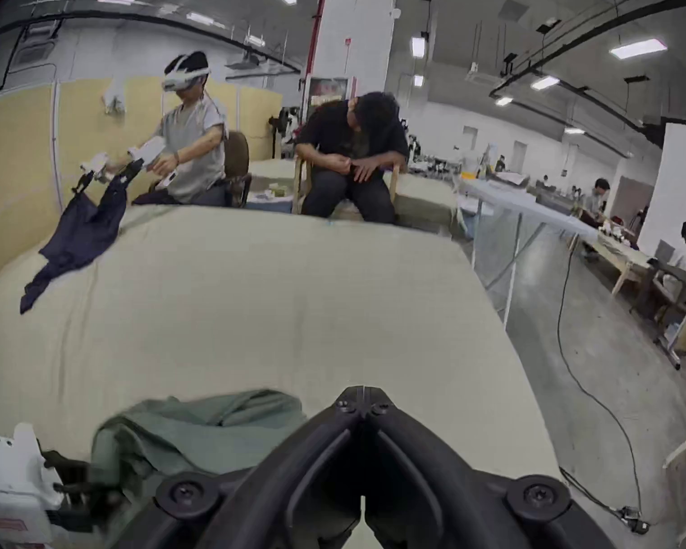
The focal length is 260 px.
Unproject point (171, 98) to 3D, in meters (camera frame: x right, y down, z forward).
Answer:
(-1.437, -1.434, 1.472)

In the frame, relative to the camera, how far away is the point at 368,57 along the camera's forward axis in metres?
2.85

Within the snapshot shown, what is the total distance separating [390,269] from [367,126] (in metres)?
0.88

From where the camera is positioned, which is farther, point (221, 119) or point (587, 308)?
point (587, 308)

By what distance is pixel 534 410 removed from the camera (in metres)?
0.28

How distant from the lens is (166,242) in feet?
2.15

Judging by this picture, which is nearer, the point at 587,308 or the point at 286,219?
the point at 286,219

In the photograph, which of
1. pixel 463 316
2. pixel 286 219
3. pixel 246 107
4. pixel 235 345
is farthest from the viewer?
pixel 246 107

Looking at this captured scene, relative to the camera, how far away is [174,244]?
0.65 m

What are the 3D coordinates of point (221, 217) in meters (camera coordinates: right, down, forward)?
(-0.432, -0.201, 0.840)

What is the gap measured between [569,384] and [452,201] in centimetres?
128.6

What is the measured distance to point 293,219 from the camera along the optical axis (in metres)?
0.85

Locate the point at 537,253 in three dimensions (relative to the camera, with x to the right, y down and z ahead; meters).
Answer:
(2.141, -0.253, 2.291)

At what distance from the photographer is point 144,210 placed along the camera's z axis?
91.9 cm

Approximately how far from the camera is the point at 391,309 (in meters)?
0.48

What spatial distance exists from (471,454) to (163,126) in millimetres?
1771

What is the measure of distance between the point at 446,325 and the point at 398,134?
1.11 m

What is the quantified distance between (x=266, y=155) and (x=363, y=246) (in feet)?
9.20

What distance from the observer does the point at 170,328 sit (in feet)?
1.24

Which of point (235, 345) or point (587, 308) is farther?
point (587, 308)

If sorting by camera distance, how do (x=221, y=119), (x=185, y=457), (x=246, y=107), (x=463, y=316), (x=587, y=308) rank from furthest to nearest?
1. (x=246, y=107)
2. (x=587, y=308)
3. (x=221, y=119)
4. (x=463, y=316)
5. (x=185, y=457)

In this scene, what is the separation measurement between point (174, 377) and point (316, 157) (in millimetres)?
1125

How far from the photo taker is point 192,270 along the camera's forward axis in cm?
53.8
